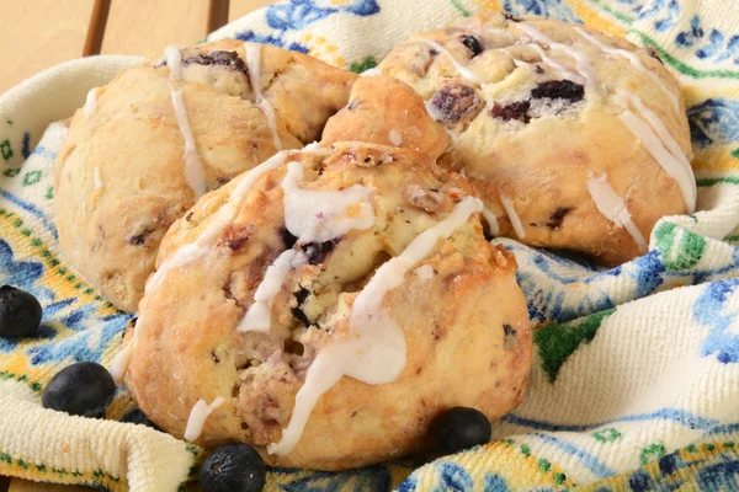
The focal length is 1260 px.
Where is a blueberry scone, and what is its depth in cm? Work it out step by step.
Position in the image: (329, 309)
Edges: (115, 361), (514, 276)
Apparent size = √((514 - 115)² + (361 - 276)²) = 408 px
Actual size ≈ 8.2 cm
Depth = focal length · actual size / apparent size = 1260 · 8.2 / 408 = 25.3 cm
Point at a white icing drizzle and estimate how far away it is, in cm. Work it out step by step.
Position in the image: (368, 332)
Edges: (280, 453), (467, 197)
Apparent size = √((467 - 280)² + (453 - 197)²) = 317 px
Actual size ≈ 6.2 cm
Depth = focal length · actual size / apparent size = 1260 · 6.2 / 317 = 24.6 cm
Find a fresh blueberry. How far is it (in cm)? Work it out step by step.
Position in the image: (80, 390)
Edges: (41, 397), (115, 385)
Apparent size = √((115 - 41)² + (397 - 385)²) = 75 px
Actual size ≈ 1.5 cm
Depth = focal length · actual size / apparent size = 1260 · 1.5 / 75 = 25.2 cm
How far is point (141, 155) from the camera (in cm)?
30.1
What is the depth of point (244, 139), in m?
0.305
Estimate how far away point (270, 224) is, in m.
0.258
